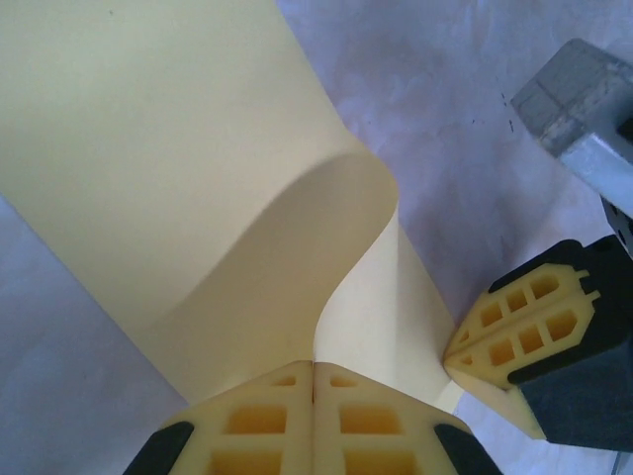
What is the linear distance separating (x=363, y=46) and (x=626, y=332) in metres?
0.129

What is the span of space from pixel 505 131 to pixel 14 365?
8.70 inches

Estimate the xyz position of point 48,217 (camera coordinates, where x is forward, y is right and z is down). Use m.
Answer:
(0.092, -0.062, -0.006)

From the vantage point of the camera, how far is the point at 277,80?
0.420ft

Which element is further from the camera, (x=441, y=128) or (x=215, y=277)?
(x=441, y=128)

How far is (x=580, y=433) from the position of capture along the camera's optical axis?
0.432 feet

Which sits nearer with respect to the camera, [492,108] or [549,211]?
[492,108]

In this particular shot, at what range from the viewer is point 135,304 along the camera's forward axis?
0.101m

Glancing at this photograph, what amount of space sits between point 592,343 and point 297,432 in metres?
0.100

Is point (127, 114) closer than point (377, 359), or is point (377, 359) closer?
point (127, 114)

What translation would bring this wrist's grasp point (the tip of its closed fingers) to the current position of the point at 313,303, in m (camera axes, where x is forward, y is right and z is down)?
(0.037, 0.000, -0.013)

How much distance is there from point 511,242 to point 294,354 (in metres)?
0.135

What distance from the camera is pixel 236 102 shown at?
120 millimetres

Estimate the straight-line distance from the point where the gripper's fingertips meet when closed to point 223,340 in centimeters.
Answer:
3.3

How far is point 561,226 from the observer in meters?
0.228

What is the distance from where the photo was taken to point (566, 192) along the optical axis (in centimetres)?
23.4

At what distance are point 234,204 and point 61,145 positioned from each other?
0.152 feet

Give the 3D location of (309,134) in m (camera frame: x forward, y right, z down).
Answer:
(0.134, 0.000, -0.037)

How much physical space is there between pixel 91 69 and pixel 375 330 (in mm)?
121

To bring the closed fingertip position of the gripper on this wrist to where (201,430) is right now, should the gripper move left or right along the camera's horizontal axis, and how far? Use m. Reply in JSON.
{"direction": "left", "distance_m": 0.018}

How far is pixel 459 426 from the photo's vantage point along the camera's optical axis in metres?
0.064

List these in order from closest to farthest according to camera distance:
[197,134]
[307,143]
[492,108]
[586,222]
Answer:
[197,134]
[307,143]
[492,108]
[586,222]

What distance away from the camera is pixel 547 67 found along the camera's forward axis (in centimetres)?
11.3

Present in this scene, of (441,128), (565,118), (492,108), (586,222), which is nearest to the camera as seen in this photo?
(565,118)

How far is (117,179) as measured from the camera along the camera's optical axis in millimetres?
101

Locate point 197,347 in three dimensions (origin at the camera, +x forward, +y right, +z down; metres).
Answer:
(0.110, -0.032, 0.030)

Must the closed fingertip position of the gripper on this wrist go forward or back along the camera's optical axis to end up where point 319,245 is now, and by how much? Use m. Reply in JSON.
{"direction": "forward", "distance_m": 0.040}
